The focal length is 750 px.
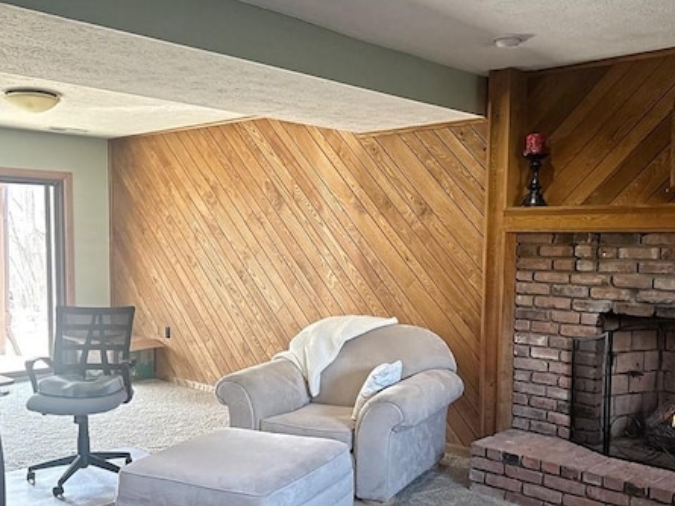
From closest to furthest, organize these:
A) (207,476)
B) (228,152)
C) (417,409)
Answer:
1. (207,476)
2. (417,409)
3. (228,152)

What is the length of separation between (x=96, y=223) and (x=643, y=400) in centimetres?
527

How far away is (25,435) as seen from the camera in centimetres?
505

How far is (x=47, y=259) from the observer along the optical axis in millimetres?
7287

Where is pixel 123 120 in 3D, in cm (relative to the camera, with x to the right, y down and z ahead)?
(-173, -107, 614)

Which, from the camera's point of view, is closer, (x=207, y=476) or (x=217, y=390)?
(x=207, y=476)

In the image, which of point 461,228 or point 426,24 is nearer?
point 426,24

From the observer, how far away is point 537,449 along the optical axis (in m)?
3.93

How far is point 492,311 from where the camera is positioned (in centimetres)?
444

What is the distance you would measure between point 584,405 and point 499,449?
0.61 metres

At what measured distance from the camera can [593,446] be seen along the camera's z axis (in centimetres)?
410

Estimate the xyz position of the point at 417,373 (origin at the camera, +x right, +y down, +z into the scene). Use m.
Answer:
(0.46, 0.69, 4.25)

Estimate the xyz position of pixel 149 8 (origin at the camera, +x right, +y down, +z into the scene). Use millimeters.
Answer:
(-675, -876, 2748)

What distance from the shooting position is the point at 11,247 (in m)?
7.07

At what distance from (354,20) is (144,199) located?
4179 millimetres

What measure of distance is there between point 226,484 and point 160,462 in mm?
385

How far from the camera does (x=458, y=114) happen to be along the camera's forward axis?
14.5 feet

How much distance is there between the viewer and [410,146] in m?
4.97

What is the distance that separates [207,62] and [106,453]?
8.01 ft

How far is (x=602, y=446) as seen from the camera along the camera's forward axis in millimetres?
4042

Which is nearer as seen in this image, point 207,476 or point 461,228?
point 207,476

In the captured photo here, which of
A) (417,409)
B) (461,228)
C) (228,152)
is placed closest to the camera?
(417,409)

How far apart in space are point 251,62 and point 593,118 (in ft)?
6.86
